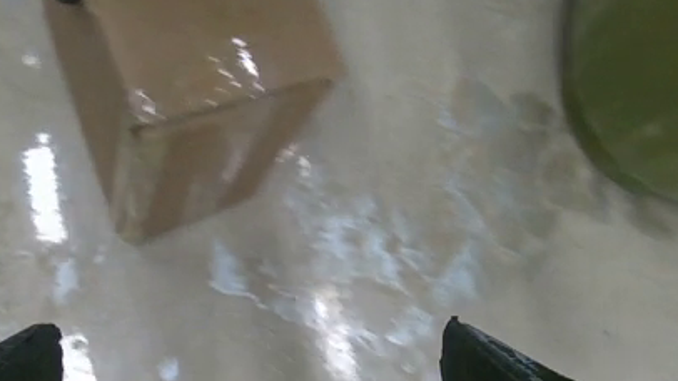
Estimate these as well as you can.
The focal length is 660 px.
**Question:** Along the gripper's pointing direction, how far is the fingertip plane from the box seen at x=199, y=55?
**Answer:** 0.071m.

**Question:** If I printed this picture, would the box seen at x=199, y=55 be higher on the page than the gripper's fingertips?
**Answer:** Yes.

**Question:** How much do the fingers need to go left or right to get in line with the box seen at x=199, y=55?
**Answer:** 0.014m to the left.

